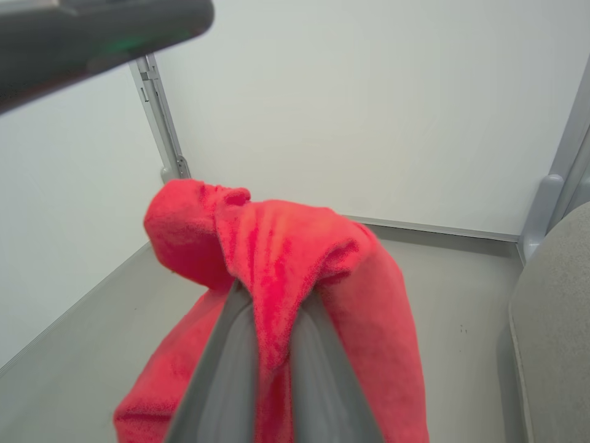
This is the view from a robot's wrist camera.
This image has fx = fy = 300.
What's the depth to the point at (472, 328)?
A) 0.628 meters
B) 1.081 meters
A)
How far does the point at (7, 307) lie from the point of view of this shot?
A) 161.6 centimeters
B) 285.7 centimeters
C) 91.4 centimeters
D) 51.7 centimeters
D)
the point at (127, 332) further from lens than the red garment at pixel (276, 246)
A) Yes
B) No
A)
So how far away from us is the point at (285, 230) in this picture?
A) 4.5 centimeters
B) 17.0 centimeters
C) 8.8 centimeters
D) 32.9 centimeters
C)
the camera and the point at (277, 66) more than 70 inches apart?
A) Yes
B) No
B)
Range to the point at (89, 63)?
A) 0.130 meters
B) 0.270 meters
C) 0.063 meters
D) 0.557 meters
C)
